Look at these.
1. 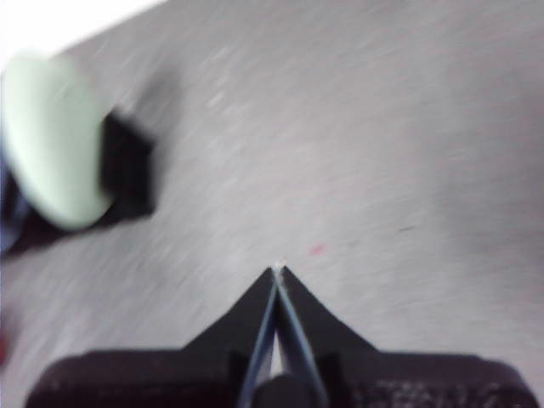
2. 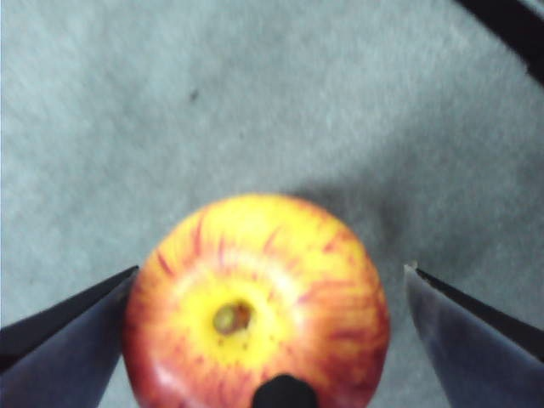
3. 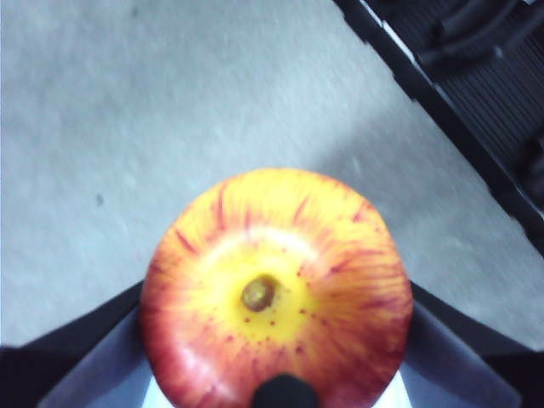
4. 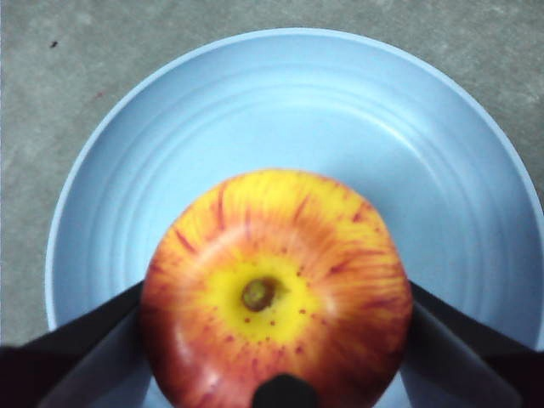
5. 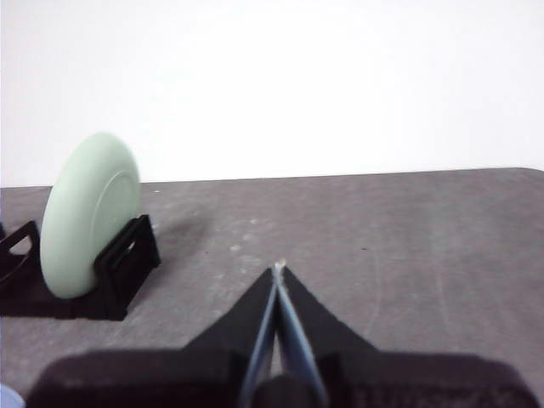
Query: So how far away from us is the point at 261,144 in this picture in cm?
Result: About 78.0 cm.
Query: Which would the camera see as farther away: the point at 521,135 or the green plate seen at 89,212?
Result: The point at 521,135.
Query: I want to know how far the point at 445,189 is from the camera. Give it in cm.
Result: About 69.2 cm.
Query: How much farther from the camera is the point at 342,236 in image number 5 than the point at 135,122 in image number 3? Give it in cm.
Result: 32.3 cm.
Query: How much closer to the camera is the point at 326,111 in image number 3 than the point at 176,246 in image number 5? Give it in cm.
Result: 31.8 cm.
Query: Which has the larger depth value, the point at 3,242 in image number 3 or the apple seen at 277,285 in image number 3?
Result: The point at 3,242 in image number 3.
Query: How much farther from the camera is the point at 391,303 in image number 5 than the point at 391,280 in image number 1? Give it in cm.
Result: 8.2 cm.
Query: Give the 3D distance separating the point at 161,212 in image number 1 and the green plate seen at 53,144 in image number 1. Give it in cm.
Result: About 14.8 cm.
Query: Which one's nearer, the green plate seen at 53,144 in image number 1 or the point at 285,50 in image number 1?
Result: The green plate seen at 53,144 in image number 1.
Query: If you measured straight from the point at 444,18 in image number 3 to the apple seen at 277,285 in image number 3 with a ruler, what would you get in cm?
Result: About 24.1 cm.
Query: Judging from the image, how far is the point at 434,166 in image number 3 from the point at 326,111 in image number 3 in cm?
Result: About 8.4 cm.
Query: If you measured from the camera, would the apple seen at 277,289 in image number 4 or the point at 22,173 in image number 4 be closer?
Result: The apple seen at 277,289 in image number 4.
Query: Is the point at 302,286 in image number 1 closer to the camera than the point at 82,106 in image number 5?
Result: Yes.
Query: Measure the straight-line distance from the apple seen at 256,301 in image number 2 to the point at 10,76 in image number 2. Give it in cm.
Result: About 17.0 cm.
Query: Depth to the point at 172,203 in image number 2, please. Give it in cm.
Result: About 16.1 cm.
